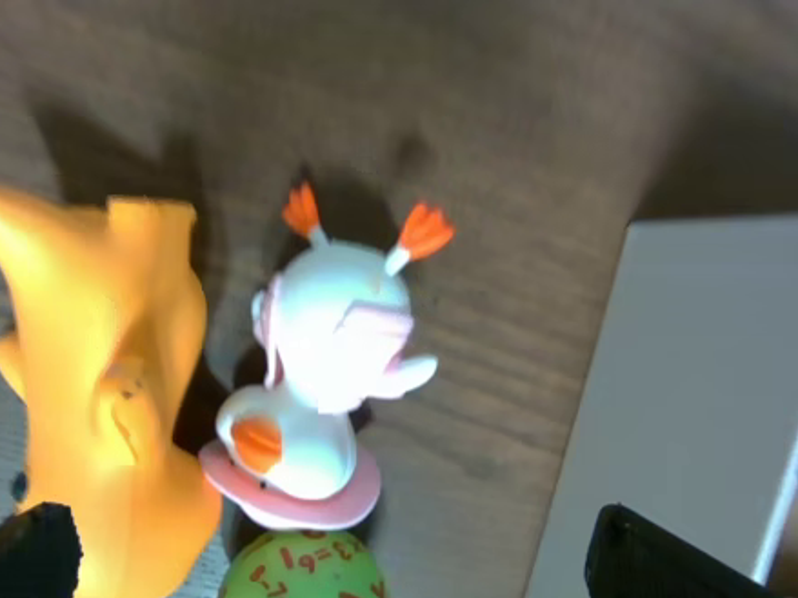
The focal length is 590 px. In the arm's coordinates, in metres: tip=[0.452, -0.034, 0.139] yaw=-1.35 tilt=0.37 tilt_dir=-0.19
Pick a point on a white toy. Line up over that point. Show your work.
White toy: at (331, 309)
Going straight down, the gripper lands at: (269, 385)
Gap right in the picture ≈ 0.019 m
Gap up in the picture ≈ 0.027 m
Picture right, in the arm's axes = (cos(yaw), sin(yaw)) = (cos(-1.35), sin(-1.35)) = (0.219, -0.976)
Picture up, in the arm's axes = (-sin(yaw), cos(yaw)) = (0.976, 0.219)
Move = gap right × picture right + gap up × picture up = 0.019 × (0.219, -0.976) + 0.027 × (0.976, 0.219) = (0.031, -0.013) m
Goal = tip + move = (0.452, -0.034) + (0.031, -0.013) = (0.483, -0.047) m
Length of the move = √(0.031² + (-0.013)²) = 0.034 m
Lined up before the move (within 0.02 m)? 0.034 ≥ 0.02, so no
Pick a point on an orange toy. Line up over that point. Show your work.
Orange toy: at (97, 353)
Going straight down, the gripper lands at: (269, 385)
Gap right in the picture ≈ -0.052 m
Gap up in the picture ≈ 0.017 m
Picture right, in the arm's axes = (cos(yaw), sin(yaw)) = (cos(-1.35), sin(-1.35)) = (0.219, -0.976)
Picture up, in the arm's axes = (-sin(yaw), cos(yaw)) = (0.976, 0.219)
Move = gap right × picture right + gap up × picture up = -0.052 × (0.219, -0.976) + 0.017 × (0.976, 0.219) = (0.005, 0.054) m
Goal = tip + move = (0.452, -0.034) + (0.005, 0.054) = (0.457, 0.020) m
Length of the move = √(0.005² + 0.054²) = 0.054 m
Lined up before the move (within 0.02 m)? 0.054 ≥ 0.02, so no
